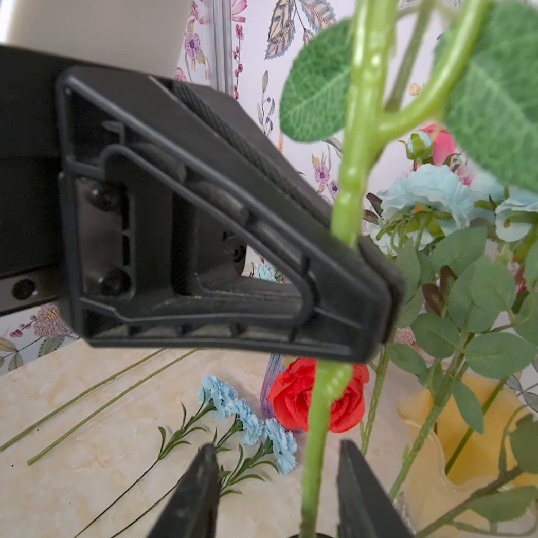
Q1. If the gripper were directly over the red rose seen at (x=289, y=396) but should be over the stem seen at (x=474, y=11), which way should it shift to correct the error, right or left?
A1. right

Q2. Suppose a coordinate system puts the stem seen at (x=474, y=11) at a higher x than the red rose seen at (x=289, y=396). Toward which image side, left or right, does x increase?
A2. right

